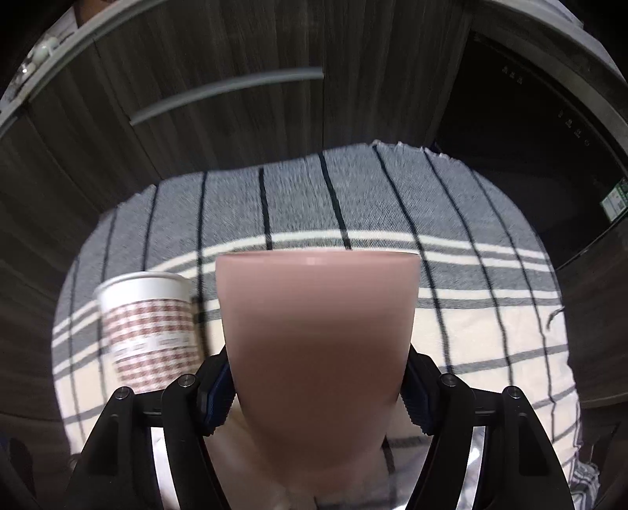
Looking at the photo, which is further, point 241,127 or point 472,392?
point 241,127

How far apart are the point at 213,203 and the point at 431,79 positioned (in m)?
0.77

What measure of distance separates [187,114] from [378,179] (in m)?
0.65

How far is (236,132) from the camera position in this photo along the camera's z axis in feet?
2.08

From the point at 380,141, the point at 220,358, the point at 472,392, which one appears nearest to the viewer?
the point at 472,392

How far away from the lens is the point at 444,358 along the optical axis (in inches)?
6.02

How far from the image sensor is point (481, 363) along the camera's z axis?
148 mm

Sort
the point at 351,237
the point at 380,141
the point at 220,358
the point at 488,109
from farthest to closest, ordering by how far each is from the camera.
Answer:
the point at 380,141
the point at 488,109
the point at 351,237
the point at 220,358

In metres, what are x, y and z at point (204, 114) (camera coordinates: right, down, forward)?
(-0.328, -0.453, 0.543)

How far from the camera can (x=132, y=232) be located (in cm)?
20.1

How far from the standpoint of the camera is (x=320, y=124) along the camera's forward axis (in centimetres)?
66.7

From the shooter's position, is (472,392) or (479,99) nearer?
(472,392)

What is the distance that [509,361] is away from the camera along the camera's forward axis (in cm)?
14.6

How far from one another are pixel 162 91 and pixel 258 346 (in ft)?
2.47

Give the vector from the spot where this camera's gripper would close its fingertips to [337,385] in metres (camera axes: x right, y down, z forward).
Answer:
(0.005, -0.001, -0.061)

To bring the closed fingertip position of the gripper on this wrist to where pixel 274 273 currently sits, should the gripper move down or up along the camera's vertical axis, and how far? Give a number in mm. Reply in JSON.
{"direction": "up", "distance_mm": 35}

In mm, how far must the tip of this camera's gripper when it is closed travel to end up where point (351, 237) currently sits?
94

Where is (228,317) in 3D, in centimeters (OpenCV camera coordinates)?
(-2.8, 1.5, 7.1)

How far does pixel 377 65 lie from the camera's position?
1.599ft

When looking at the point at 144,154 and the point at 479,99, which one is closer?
the point at 479,99

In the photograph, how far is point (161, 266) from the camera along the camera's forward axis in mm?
184

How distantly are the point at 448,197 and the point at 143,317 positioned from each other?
274 millimetres

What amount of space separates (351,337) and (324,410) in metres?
0.03

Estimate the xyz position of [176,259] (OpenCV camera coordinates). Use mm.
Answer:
(-124, -8, 187)

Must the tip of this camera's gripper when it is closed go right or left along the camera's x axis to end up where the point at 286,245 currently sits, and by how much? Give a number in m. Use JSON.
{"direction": "left", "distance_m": 0.025}

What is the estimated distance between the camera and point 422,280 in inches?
7.03

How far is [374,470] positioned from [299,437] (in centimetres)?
9.9
